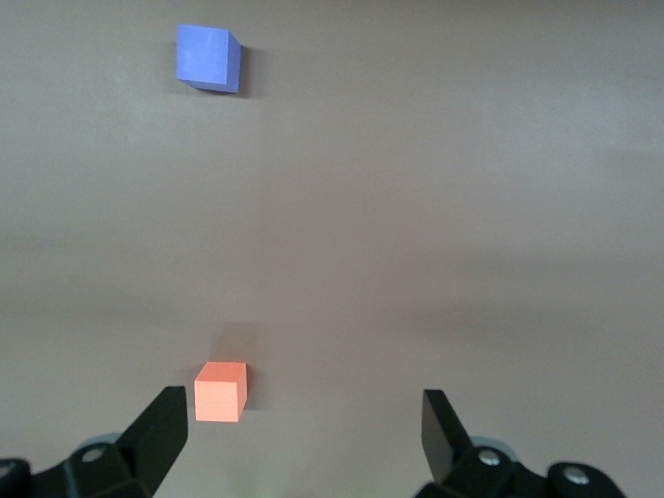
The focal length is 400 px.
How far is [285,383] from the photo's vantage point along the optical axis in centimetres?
62.1

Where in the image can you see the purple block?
[209,58]

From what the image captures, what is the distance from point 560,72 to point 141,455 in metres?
0.617

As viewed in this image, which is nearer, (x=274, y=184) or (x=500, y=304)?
(x=274, y=184)

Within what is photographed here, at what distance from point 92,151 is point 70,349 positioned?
302mm

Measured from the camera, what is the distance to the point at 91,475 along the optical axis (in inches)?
3.86

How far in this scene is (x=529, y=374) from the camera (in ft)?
2.033

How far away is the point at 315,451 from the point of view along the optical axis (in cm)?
64.8

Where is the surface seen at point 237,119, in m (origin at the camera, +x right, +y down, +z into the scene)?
(-0.131, -0.175, 0.537)

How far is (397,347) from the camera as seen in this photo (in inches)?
23.97

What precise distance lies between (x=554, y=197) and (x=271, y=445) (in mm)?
573

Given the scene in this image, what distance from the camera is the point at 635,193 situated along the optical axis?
560mm

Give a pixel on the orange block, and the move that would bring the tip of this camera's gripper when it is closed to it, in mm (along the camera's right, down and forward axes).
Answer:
[220,392], offset (-150, 140, 398)

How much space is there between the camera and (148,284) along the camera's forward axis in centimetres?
58.6

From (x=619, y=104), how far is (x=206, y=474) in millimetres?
830

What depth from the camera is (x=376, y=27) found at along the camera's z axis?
512mm

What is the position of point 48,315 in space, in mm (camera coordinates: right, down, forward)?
(-429, 98, 596)
